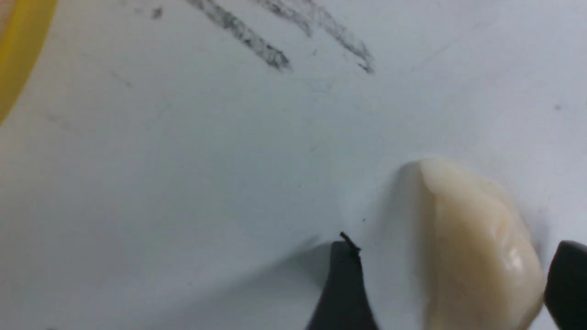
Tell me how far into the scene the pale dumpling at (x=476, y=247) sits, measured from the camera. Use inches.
4.3 in
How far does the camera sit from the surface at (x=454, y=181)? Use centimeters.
11.3 cm
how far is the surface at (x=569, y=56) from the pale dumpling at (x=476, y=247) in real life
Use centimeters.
5.8 cm
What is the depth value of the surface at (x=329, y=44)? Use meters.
0.106 m
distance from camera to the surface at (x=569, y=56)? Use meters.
0.112 m
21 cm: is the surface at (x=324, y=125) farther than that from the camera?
nope
